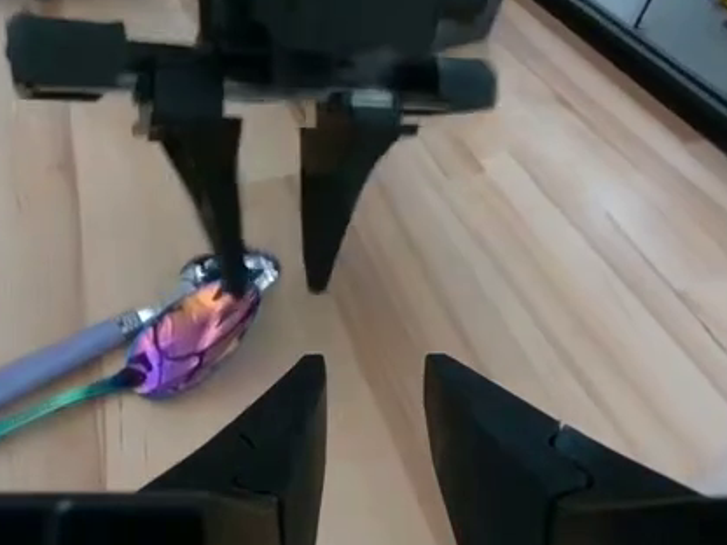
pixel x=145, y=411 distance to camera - 22.8 cm
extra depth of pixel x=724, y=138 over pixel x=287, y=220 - 6.6 cm
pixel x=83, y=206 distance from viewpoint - 30.1 cm
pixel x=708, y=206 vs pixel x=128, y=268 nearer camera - pixel x=128, y=268
